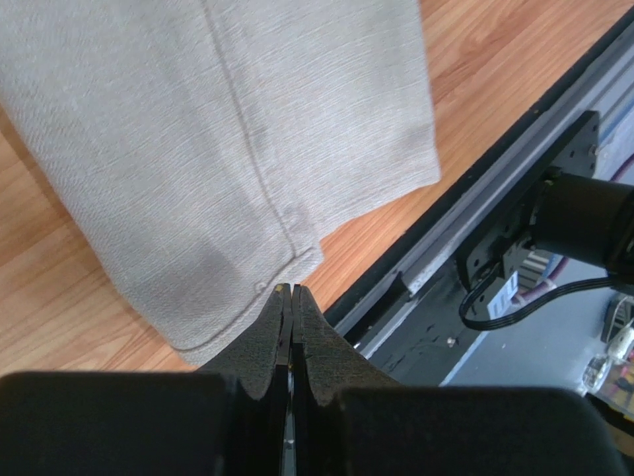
Measured along the approach axis, the fingertips are short of the cloth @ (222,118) by 6.0 cm.
To line up with the cloth, the gripper must shift left.
